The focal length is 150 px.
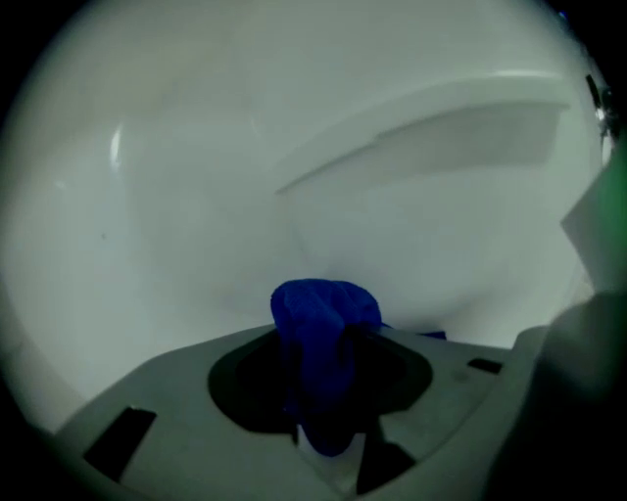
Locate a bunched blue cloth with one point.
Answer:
(321, 319)

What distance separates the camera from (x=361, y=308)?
3.73 inches

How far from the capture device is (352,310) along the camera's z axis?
0.292ft

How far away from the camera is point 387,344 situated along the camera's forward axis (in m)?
0.058

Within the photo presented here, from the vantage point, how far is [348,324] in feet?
0.281

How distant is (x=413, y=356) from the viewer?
4.7 centimetres

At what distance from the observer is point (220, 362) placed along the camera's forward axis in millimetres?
43
